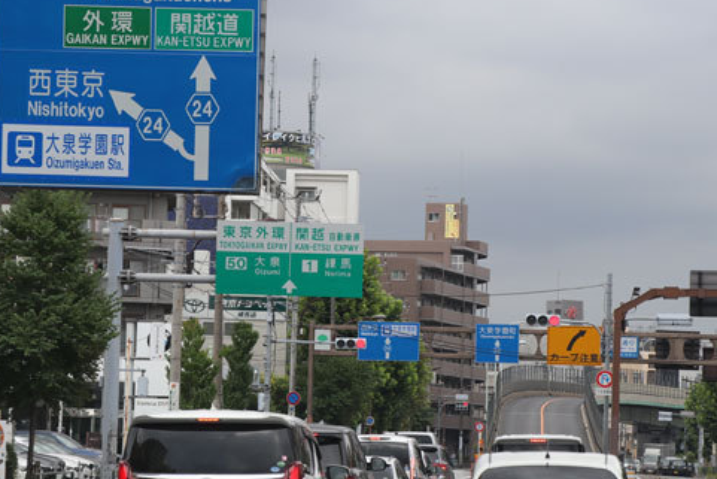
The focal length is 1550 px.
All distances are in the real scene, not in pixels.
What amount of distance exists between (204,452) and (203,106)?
7.38 meters

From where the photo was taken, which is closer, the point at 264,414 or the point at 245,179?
the point at 264,414

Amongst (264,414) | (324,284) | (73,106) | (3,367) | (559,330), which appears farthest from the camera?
(559,330)

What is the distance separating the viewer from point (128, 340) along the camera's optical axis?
243 feet

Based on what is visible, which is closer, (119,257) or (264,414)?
(264,414)

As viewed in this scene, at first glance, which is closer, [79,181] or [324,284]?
[79,181]

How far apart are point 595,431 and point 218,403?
33669mm

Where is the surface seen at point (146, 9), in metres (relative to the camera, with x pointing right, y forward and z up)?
(-2.73, 20.05, 2.96)

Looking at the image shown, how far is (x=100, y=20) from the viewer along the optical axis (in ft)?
65.6

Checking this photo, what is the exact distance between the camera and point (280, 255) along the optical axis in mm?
42110

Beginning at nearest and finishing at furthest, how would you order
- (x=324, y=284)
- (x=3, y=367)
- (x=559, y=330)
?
(x=3, y=367), (x=324, y=284), (x=559, y=330)

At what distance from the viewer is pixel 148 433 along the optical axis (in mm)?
14405

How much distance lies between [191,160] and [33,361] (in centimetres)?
1604

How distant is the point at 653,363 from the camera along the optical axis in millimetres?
67947

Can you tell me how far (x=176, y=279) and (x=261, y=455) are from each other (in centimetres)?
2631

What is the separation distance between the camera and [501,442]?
28934mm

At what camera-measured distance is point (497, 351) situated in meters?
68.8

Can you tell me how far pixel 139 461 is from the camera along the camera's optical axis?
563 inches

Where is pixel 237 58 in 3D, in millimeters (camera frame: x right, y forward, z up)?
(-1600, 20575, 2389)

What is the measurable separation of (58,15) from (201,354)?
184ft

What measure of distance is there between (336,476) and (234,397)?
61392mm

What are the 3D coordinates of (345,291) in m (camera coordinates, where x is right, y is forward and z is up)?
(-0.37, 42.19, -1.42)

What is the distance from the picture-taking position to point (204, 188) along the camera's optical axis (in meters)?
20.5
